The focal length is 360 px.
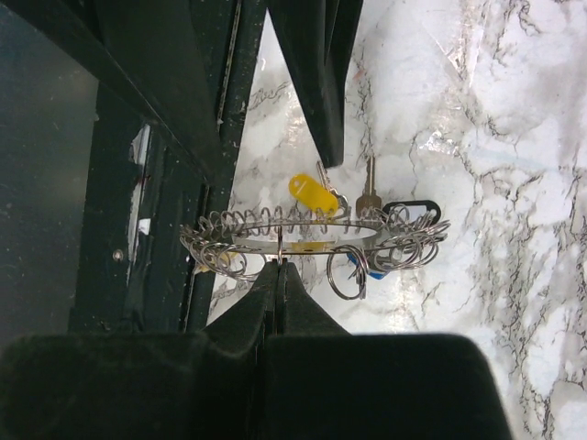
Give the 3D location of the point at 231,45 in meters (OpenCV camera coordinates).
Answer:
(-0.058, -0.158, 0.321)

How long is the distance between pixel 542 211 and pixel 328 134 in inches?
9.68

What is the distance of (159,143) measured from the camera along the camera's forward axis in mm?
341

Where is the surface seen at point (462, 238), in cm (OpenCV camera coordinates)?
(13.6, 1.4, 29.3)

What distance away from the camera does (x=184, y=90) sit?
0.406 feet

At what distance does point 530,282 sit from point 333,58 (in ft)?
0.860

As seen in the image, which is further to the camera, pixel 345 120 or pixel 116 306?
pixel 116 306

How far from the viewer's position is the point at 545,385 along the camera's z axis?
0.951 feet

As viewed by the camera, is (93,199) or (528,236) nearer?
(528,236)

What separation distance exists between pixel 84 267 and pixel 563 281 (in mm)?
439

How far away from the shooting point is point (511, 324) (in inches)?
11.45

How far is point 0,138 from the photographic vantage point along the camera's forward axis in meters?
0.379

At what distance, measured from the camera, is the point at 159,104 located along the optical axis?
111mm

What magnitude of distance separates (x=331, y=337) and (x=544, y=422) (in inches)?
14.25

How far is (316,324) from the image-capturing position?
84 mm

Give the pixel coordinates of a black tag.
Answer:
(404, 214)

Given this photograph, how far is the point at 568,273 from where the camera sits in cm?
27.9

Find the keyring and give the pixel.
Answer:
(303,240)

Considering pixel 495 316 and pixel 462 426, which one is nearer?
pixel 462 426
